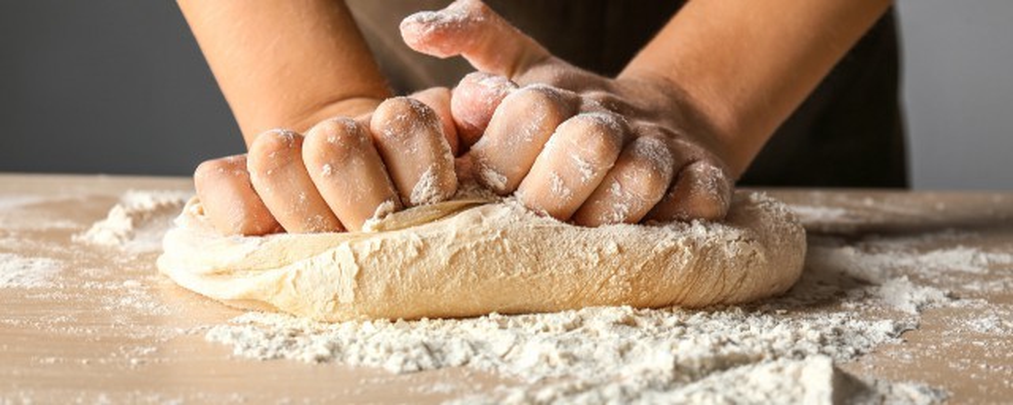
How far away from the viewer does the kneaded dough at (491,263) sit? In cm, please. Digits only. 61.1
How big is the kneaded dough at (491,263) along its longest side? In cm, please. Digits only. 22.5
